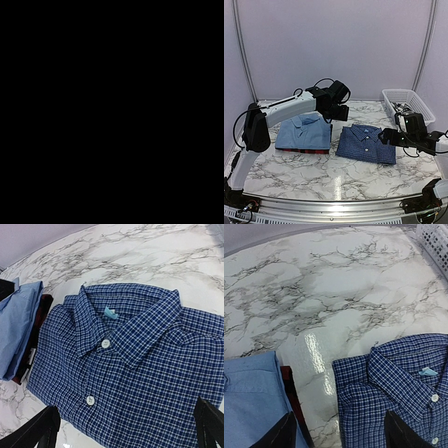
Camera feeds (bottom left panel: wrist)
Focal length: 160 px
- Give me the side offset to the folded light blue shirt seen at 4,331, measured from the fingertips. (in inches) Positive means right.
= -9.7
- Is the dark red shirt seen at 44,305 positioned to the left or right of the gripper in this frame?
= left
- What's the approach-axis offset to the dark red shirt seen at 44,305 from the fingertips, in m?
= 0.261
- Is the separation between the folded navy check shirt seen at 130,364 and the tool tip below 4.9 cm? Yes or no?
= No
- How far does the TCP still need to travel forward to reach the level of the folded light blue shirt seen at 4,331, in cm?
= 19.0
